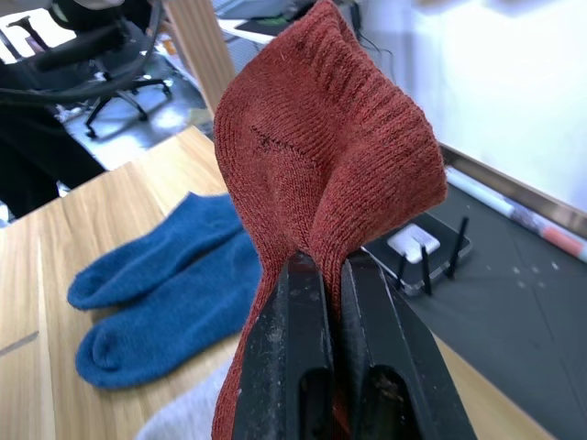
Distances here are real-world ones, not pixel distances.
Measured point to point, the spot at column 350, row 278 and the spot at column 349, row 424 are three centimetres apart.
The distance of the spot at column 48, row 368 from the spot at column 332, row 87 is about thirty-three centimetres.
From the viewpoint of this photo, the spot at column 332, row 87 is ten centimetres away.
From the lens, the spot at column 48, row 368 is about twenty-nine centimetres away.
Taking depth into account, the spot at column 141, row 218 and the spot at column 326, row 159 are thirty-six centimetres apart.
